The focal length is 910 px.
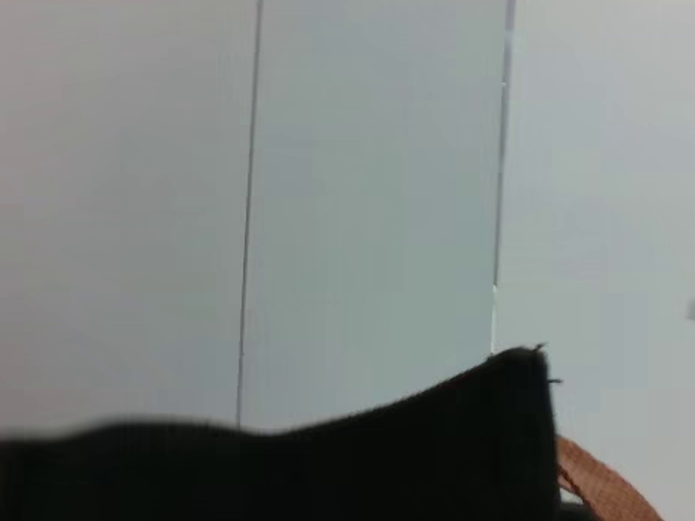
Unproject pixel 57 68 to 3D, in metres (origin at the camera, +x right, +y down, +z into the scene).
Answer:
(-0.156, -0.104, 0.491)

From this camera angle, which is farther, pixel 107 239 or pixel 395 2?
pixel 395 2

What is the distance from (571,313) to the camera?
3.063 ft

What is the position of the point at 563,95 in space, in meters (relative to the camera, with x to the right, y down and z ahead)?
(0.219, -0.168, 0.949)

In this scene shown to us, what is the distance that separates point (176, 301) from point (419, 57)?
356 mm

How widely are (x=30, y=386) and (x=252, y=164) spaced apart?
0.219m

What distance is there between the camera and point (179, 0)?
0.562m

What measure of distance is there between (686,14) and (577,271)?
265 millimetres

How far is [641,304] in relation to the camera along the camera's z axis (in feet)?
2.968

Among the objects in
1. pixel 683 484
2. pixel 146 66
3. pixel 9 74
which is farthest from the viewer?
pixel 683 484

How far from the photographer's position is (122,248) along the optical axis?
0.530 metres

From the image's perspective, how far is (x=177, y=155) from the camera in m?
0.564

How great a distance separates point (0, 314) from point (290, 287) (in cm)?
23.9

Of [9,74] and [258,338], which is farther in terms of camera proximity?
[258,338]

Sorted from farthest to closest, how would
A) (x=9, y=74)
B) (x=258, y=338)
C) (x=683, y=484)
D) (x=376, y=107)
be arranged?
(x=683, y=484) → (x=376, y=107) → (x=258, y=338) → (x=9, y=74)

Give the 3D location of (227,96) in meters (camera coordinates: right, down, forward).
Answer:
(-0.079, -0.107, 0.598)

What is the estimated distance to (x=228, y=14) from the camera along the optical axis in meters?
0.598

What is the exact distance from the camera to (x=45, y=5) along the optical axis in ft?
1.591

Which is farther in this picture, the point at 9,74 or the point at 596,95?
the point at 596,95

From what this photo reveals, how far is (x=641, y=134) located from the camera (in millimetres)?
913

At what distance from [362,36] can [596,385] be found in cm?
42.5

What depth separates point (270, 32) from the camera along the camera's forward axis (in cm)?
63.3

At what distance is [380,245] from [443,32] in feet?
0.722
